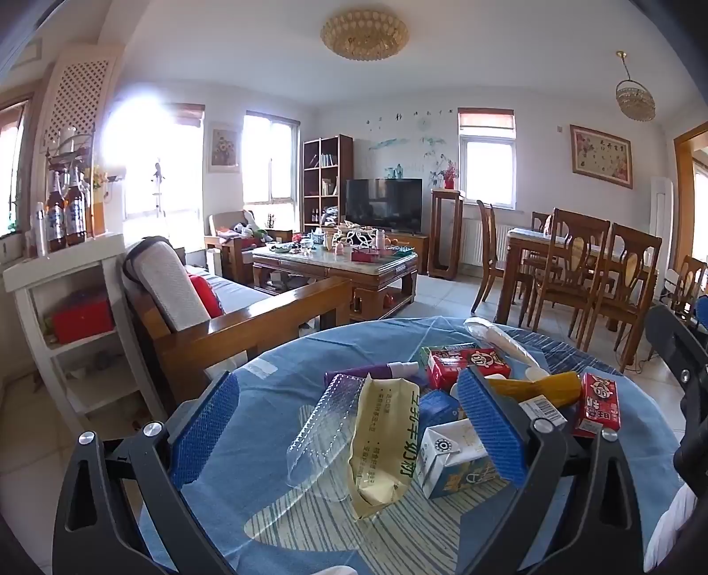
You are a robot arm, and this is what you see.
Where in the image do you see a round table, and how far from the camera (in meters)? (275, 398), 0.28 metres
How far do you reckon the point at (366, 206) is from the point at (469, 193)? Approx. 1.59 metres.
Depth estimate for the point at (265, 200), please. Approx. 4.11 metres.
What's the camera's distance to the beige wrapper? Approx. 0.18 metres.
